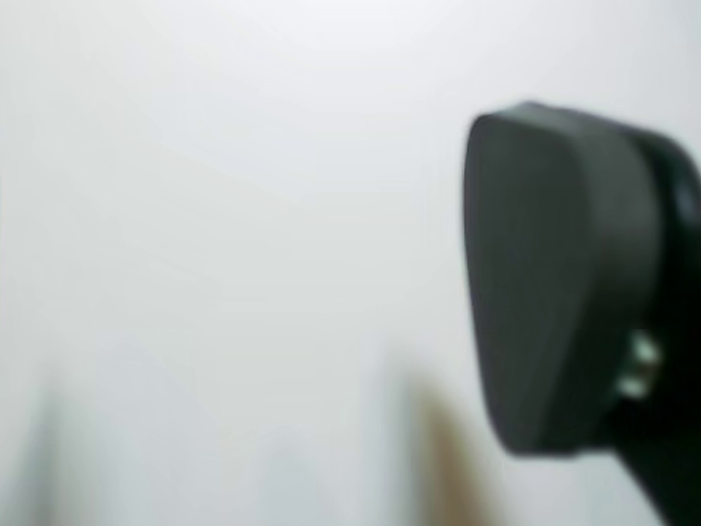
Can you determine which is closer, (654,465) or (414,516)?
(654,465)

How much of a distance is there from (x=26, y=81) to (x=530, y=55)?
12.0 cm

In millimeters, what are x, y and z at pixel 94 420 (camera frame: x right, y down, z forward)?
(-62, 38, 190)

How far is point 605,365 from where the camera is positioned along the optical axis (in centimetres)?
8.1

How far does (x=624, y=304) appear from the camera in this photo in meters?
0.077

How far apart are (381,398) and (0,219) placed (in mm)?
101

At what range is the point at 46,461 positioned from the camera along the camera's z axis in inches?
7.51

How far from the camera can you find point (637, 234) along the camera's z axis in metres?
0.075

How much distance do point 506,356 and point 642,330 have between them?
0.018 metres

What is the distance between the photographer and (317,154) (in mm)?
189

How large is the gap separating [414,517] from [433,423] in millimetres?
21

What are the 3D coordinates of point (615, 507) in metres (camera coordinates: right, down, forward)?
(0.056, 0.052, 0.188)

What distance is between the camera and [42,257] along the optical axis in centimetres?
19.0

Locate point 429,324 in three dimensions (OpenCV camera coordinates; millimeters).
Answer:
(17, 13, 189)

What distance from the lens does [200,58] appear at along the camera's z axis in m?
0.189

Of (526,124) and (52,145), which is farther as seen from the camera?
(52,145)

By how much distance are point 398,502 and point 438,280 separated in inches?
1.99

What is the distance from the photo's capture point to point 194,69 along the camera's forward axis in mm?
189

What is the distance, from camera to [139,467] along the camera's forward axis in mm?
190

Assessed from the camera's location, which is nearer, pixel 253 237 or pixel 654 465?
pixel 654 465

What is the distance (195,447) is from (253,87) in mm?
86
